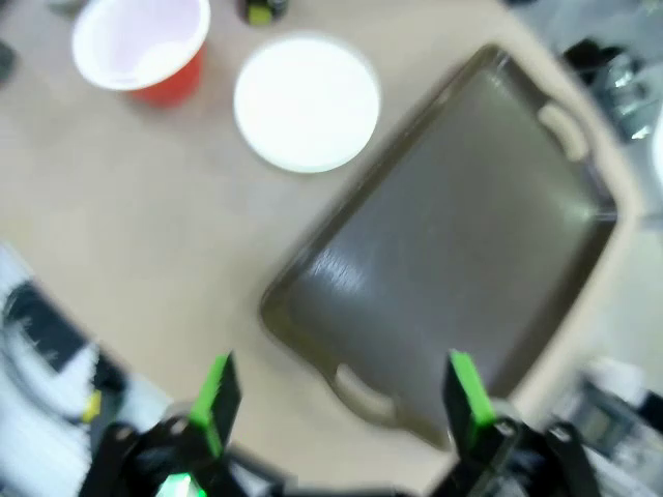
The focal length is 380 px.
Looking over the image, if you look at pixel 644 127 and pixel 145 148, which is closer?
pixel 145 148

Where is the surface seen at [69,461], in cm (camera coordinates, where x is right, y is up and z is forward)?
(-42.6, -32.7, 42.7)

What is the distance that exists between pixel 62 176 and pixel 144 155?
9.0 cm

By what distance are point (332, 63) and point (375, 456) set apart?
39.2cm

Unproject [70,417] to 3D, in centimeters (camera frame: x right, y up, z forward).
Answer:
(-40.3, -24.5, 43.3)

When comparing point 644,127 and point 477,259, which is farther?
point 644,127

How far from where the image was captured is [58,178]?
285 millimetres

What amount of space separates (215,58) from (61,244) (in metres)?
0.230

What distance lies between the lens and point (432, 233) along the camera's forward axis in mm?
355

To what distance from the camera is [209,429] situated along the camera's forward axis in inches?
3.72

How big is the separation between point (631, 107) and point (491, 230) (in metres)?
1.202

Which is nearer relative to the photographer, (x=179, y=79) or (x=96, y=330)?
(x=179, y=79)

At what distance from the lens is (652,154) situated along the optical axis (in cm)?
103.7

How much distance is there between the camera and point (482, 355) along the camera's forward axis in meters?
0.381

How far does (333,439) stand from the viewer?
36.2 cm

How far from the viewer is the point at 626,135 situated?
100.5cm

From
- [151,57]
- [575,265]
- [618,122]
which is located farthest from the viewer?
[618,122]

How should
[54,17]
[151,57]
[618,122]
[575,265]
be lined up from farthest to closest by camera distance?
[618,122]
[575,265]
[54,17]
[151,57]

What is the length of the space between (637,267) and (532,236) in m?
0.238

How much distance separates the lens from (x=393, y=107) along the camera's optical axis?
0.342m

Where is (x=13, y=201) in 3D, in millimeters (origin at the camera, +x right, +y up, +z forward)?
(-325, 56, 276)

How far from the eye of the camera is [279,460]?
0.353 metres

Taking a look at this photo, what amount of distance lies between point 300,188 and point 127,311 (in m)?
0.198
